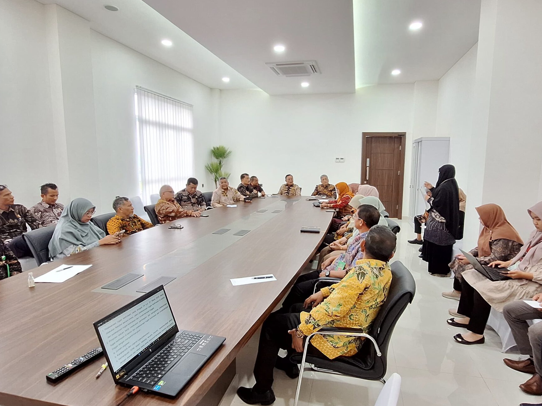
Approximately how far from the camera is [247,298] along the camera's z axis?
1732 mm

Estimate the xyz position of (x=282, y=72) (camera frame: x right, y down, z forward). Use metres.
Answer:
(0.25, -2.56, 6.13)

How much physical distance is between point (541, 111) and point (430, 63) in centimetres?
346

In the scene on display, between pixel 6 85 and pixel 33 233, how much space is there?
235 cm

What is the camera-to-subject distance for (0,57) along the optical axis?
410cm

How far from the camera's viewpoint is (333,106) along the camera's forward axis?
8.08 m

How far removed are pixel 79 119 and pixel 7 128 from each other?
0.89 m

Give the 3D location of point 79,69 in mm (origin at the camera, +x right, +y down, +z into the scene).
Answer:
(-2776, -1959, 4854)

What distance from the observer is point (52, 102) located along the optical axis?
471 cm

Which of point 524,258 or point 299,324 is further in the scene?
point 524,258

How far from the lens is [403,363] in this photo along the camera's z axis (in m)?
2.28

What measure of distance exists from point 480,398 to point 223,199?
480cm

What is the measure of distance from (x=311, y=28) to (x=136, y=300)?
404 cm

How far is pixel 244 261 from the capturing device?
2.38 meters

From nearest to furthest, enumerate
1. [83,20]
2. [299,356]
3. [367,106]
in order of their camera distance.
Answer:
[299,356]
[83,20]
[367,106]

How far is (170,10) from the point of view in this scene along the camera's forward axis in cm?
375

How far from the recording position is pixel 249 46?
4770mm

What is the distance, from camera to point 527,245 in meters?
2.38

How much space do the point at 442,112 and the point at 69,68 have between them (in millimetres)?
6961

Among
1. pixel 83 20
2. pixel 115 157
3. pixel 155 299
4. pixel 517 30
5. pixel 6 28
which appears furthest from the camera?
pixel 115 157

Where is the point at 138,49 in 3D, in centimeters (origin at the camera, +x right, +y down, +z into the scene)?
(-243, -288, 609)

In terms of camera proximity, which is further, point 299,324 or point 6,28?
point 6,28

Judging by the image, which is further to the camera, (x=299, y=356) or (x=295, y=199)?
(x=295, y=199)
